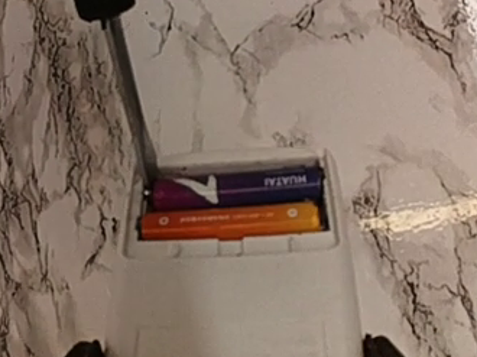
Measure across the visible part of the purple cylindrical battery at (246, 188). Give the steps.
True size ≈ 4.2 cm
Edge pixels: (153, 196), (321, 183)
Size in pixels = sqrt((321 - 153)^2 + (196 - 183)^2) = 169 px
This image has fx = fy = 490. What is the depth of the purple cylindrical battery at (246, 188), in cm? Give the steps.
Distance = focal length * true size / size in pixels = 490 * 4.2 / 169 = 12.2 cm
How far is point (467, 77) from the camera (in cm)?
19.4
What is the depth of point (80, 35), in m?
0.262
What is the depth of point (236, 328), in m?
0.090
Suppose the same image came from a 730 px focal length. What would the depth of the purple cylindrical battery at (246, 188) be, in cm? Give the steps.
Distance = focal length * true size / size in pixels = 730 * 4.2 / 169 = 18.1 cm
